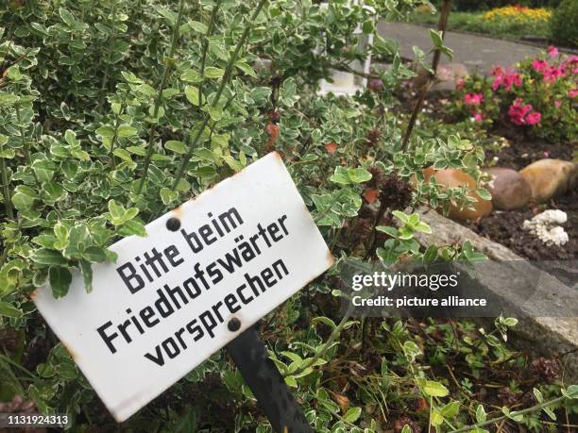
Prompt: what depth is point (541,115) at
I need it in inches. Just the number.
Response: 63.8

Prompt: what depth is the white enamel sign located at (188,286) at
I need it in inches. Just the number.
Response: 26.7

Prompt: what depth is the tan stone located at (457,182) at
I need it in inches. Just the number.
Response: 49.0

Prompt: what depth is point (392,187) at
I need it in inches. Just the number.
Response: 31.1

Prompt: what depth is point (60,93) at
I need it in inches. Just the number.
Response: 37.3

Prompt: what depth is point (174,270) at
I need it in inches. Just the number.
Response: 26.6

